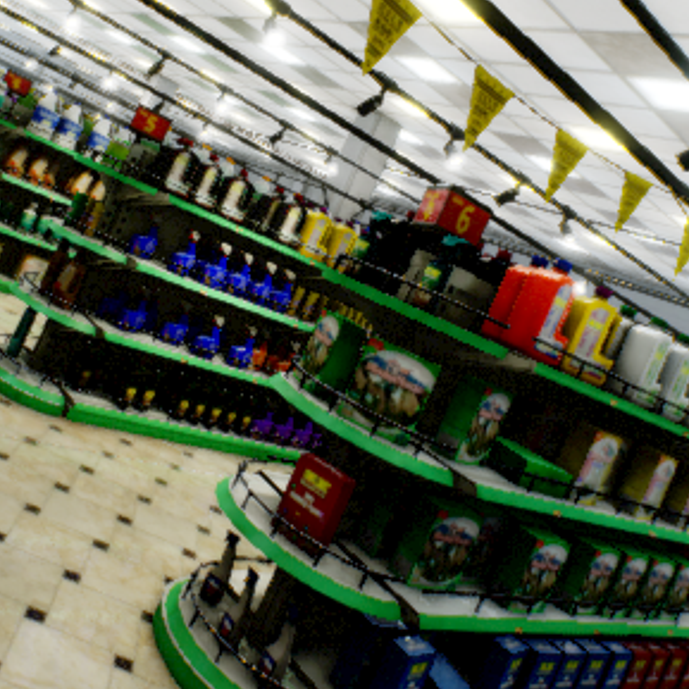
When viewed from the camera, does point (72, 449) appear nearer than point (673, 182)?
No

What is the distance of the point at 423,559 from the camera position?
379cm

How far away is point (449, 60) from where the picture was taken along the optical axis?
9592 millimetres

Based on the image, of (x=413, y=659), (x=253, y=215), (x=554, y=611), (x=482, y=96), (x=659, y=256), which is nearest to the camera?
(x=482, y=96)

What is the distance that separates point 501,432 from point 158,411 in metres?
3.35

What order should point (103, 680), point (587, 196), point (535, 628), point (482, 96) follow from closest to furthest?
point (482, 96), point (103, 680), point (535, 628), point (587, 196)

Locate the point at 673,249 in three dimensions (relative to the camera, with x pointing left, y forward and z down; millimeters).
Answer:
(-6370, 15573, -2012)

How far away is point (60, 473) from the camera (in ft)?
16.4

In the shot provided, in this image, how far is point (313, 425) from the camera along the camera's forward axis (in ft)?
26.8

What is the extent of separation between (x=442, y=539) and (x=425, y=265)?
1.27 metres

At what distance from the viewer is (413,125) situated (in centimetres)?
1406

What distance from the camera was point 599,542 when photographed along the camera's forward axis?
4775 mm

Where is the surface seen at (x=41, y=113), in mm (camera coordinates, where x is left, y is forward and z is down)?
(3640, 8499, -2775)

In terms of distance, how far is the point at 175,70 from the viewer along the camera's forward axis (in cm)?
1901

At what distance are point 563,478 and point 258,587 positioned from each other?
1757mm

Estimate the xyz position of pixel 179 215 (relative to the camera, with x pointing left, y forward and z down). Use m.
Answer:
(1.48, 6.59, -1.17)

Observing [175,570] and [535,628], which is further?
[175,570]

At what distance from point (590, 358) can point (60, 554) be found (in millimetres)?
2889

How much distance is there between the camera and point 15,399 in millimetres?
5768

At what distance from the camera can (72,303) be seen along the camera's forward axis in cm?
597

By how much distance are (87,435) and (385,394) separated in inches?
127

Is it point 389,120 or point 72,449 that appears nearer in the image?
point 72,449

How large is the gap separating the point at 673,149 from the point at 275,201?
5610mm
